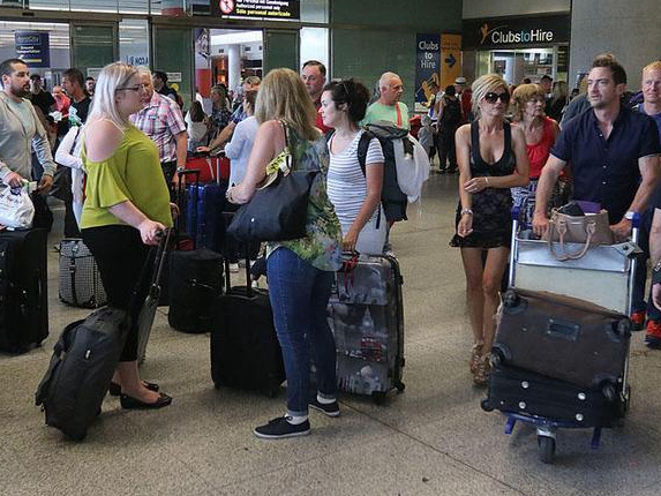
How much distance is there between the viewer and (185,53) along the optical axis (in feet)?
56.6

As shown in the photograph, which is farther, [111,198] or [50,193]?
[50,193]

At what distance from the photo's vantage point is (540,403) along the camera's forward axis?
11.4 feet

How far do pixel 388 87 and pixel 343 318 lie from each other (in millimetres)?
3732

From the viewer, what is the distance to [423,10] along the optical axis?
2135 cm

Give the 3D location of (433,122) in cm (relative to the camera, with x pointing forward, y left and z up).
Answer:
(1568, -185, 226)

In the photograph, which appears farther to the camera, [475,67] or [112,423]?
[475,67]

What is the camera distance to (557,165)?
176 inches

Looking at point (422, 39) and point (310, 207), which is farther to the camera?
point (422, 39)

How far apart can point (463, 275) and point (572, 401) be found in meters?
3.67

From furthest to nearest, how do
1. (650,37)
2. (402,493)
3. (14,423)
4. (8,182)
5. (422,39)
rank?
(422,39) > (650,37) > (8,182) > (14,423) > (402,493)

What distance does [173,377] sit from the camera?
4580 mm

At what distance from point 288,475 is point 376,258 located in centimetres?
116

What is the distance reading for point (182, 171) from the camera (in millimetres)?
5910

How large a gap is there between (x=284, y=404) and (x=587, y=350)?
1.51m

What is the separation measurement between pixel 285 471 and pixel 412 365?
1.52 metres

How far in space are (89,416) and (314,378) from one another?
1112 millimetres

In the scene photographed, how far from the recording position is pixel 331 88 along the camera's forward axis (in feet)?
13.6

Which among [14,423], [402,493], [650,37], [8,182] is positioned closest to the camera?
[402,493]

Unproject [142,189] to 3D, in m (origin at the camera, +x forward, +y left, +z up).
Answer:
(3.75, 0.83, 0.26)

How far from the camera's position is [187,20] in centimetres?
1697

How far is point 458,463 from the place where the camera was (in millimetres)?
3603

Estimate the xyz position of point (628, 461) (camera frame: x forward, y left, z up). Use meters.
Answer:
(3.65, -1.23, -0.89)
